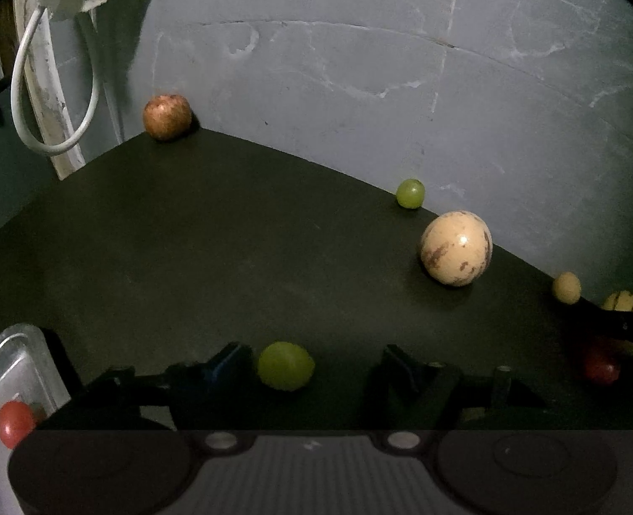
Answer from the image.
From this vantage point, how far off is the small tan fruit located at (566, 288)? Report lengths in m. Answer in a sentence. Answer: The small tan fruit located at (566, 288) sits 0.184 metres from the camera.
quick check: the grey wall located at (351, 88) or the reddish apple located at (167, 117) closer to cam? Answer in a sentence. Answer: When the grey wall located at (351, 88) and the reddish apple located at (167, 117) are compared by distance to the camera, the closer is the grey wall.
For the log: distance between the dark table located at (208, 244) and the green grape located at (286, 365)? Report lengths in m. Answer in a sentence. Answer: The distance of the dark table located at (208, 244) from the green grape located at (286, 365) is about 0.122 metres.
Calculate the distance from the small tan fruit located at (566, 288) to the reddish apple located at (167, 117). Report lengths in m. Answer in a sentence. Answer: The small tan fruit located at (566, 288) and the reddish apple located at (167, 117) are 0.436 metres apart.
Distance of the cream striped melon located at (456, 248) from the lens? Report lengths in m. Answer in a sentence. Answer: The cream striped melon located at (456, 248) lies at roughly 0.178 metres from the camera.
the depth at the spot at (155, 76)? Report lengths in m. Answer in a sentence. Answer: From the viewpoint of this photo, the spot at (155, 76) is 0.360 metres away.
